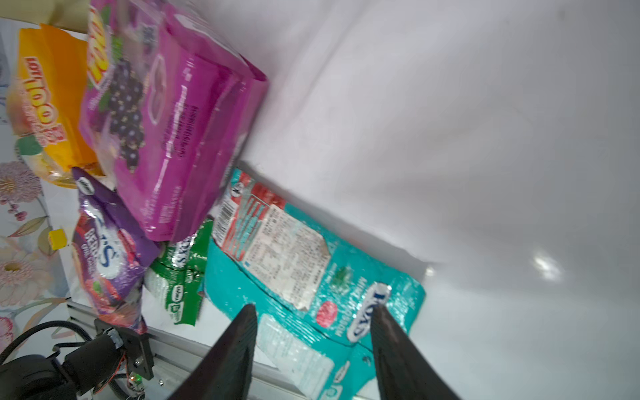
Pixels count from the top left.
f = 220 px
Q: Relative to the purple packet seen at (170,109), is steering to the right a move away from or toward it? Format: JSON
A: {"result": "away from"}
Q: After turning the printed photo 360 degrees, which side of the green packet seen at (174,275) is the orange-yellow packet seen at (50,82) on, right or left? Format: JSON
A: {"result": "left"}
Q: Is pulling the purple packet seen at (170,109) to the right in the photo a way to move it away from the orange-yellow packet seen at (50,82)? Format: JSON
A: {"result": "yes"}
Q: Which way should the purple-red packet seen at (114,253) slide to reach the nearer side edge of the photo, left or right? Format: JSON
A: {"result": "left"}
Q: To hide the green packet seen at (174,275), which half of the photo should you cover, the right or left? Format: JSON
A: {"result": "left"}
